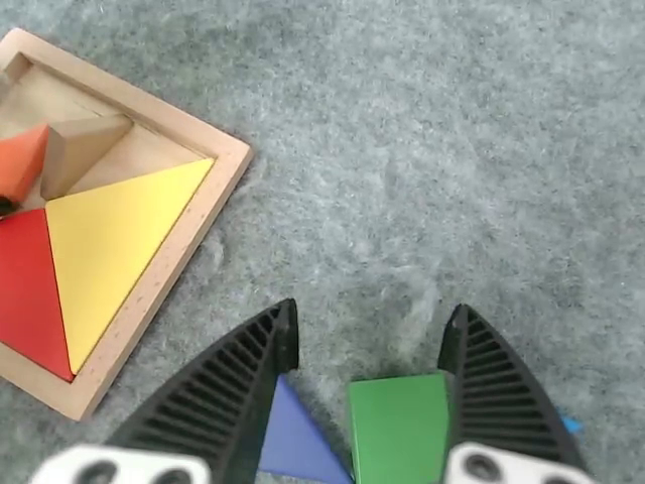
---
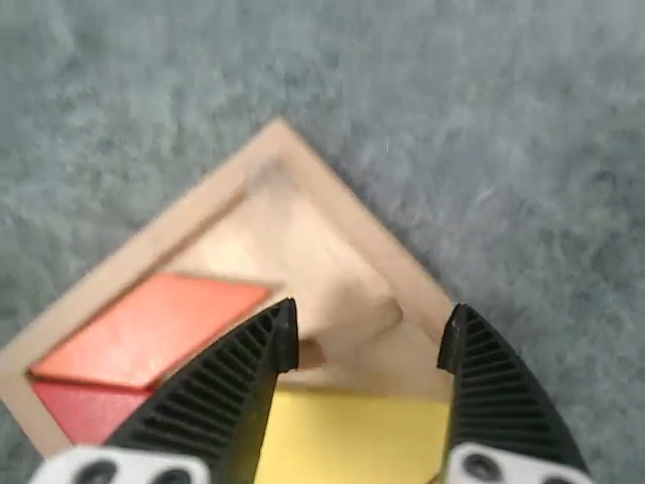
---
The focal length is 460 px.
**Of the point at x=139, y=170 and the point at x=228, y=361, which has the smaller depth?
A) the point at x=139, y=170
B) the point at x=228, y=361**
B

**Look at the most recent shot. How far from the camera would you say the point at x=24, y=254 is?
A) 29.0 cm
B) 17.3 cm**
B

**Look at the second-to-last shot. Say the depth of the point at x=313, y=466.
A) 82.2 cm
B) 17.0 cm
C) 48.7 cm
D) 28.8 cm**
B

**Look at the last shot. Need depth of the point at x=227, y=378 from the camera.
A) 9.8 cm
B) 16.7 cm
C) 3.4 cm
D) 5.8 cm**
A

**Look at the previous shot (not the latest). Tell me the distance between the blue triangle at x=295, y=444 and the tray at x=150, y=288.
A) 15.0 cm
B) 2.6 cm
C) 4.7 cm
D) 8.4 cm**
D

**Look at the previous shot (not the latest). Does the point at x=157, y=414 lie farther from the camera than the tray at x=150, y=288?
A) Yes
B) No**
B

